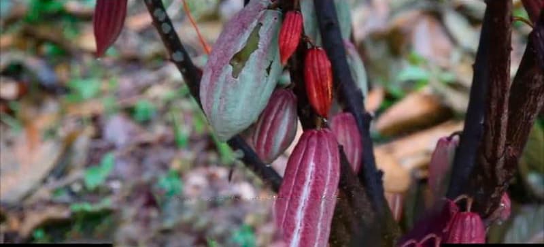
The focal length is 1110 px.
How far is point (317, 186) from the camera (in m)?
1.498
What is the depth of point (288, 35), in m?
1.490
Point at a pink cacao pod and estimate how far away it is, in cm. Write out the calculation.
Pixel: (275, 126)
Opposite edges: (264, 161), (288, 90)
Apparent size = √((288 − 264)² + (161 − 90)²) = 75 px
Real size ≈ 11.0 cm
Depth = focal length × real size ÷ apparent size = 1110 × 11.0 ÷ 75 = 162.8 cm
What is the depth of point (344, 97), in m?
1.923
